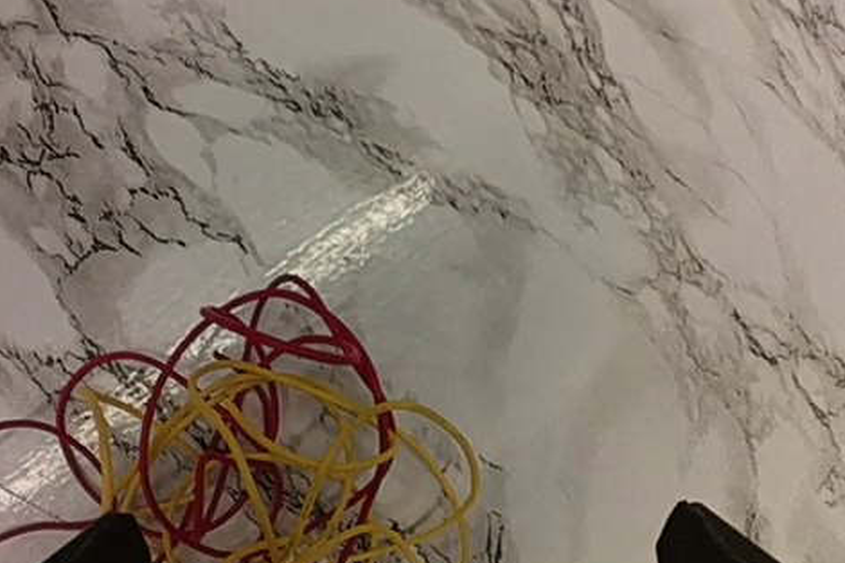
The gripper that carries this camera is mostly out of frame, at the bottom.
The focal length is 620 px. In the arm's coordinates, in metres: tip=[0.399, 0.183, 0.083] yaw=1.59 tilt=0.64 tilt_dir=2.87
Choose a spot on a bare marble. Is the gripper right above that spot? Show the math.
Bare marble: pixel (565, 87)
Going straight down, the gripper lands at: (353, 471)
Error right in the image ≈ 0.068 m
Error up in the image ≈ 0.115 m
Image right, in the arm's axes = (cos(yaw), sin(yaw)) = (cos(1.59), sin(1.59)) = (-0.019, 1.000)
Image up, in the arm's axes = (-sin(yaw), cos(yaw)) = (-1.000, -0.019)
Move = error right × image right + error up × image up = 0.068 × (-0.019, 1.000) + 0.115 × (-1.000, -0.019) = (-0.116, 0.066) m
New position = tip + move = (0.399, 0.183) + (-0.116, 0.066) = (0.283, 0.249) m
Length of the move = √((-0.116)² + 0.066²) = 0.133 m
Lined up (within 0.02 m)? 0.133 ≥ 0.02, so no
